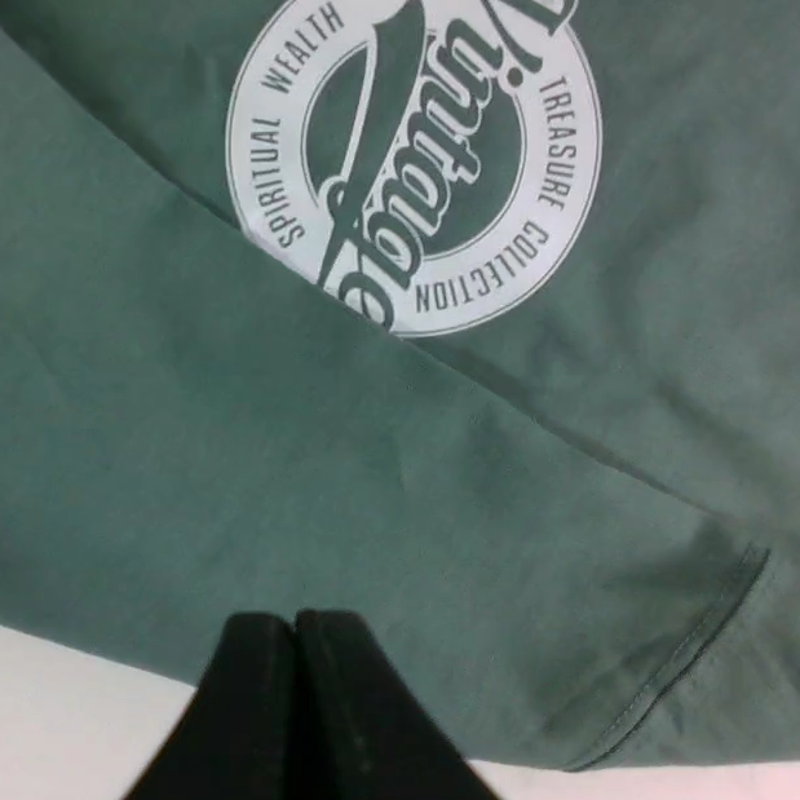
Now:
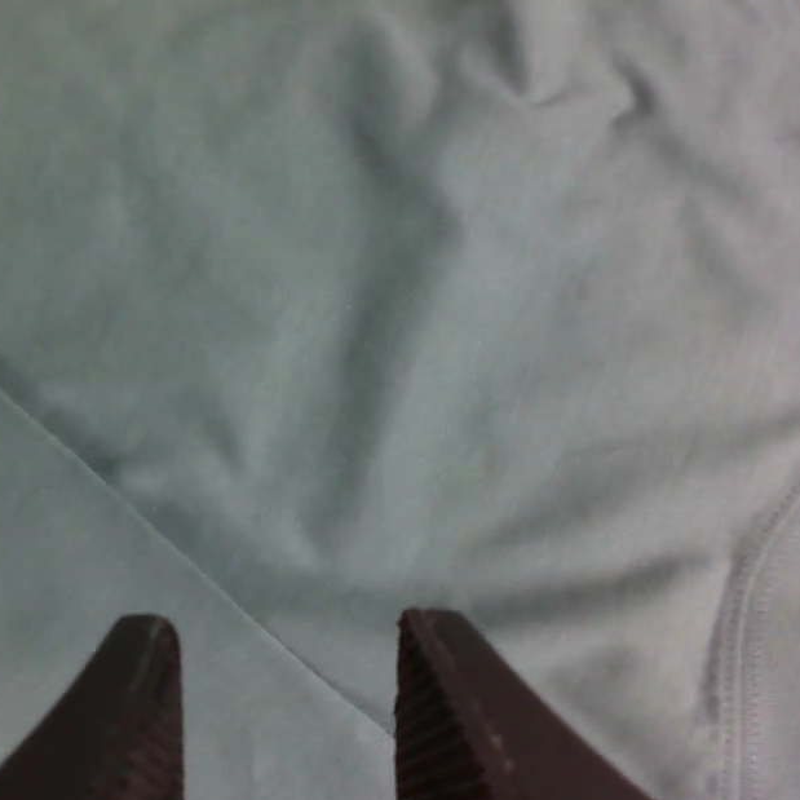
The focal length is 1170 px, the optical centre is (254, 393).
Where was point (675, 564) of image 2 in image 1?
out of view
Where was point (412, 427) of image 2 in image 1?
out of view
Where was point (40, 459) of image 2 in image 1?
out of view
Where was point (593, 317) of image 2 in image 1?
out of view
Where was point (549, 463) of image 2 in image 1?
out of view
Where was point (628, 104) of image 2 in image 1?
out of view
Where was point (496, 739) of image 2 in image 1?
on the gripper
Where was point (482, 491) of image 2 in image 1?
out of view
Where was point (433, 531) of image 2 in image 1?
out of view
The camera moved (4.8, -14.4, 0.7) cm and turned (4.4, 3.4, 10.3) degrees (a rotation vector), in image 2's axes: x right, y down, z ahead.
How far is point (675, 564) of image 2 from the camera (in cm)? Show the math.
Match in image 1: out of view, so can't triangulate
Depth by eye ≈ 26.6 cm
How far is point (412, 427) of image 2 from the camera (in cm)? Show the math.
Match in image 1: out of view, so can't triangulate
Depth by eye ≈ 26.1 cm
